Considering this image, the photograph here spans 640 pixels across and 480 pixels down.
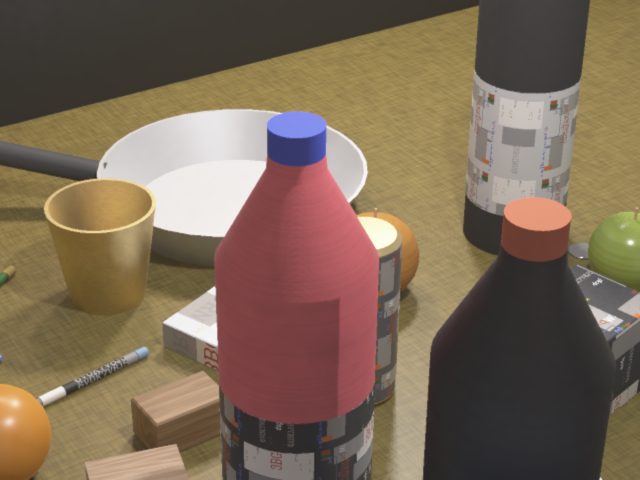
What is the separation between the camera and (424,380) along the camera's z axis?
1.015 metres

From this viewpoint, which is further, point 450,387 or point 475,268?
point 475,268

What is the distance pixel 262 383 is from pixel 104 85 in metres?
0.769

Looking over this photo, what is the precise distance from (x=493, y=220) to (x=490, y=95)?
4.47 inches

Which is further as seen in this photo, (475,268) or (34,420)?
(475,268)

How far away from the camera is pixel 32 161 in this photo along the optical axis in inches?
47.49

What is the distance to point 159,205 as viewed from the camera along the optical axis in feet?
4.038

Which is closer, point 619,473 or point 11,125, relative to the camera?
point 619,473

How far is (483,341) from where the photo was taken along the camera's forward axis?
24.26 inches

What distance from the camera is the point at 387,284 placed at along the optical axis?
934mm

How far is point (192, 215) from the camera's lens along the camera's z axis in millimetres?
1216

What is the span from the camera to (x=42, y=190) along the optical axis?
1261 mm

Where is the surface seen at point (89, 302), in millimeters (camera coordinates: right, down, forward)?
(-183, 50, 1078)

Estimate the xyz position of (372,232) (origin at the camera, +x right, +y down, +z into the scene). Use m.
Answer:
(0.036, -0.005, 0.938)

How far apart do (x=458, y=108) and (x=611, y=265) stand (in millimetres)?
377

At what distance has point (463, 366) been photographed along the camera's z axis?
2.041 ft

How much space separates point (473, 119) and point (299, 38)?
448 mm

